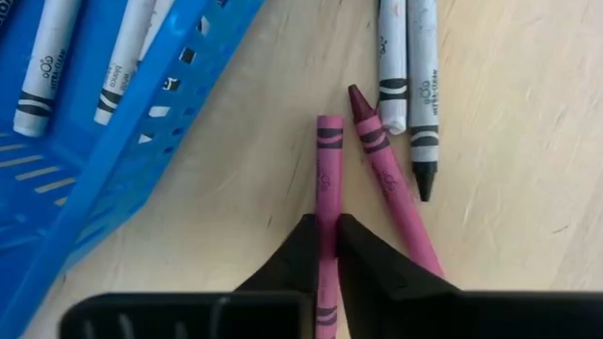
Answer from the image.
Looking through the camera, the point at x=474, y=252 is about ten centimetres away.
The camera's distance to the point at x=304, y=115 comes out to ten centimetres.
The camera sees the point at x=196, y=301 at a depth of three centimetres.
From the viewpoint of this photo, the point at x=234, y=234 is eleven centimetres away.
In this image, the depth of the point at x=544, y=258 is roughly ten centimetres.
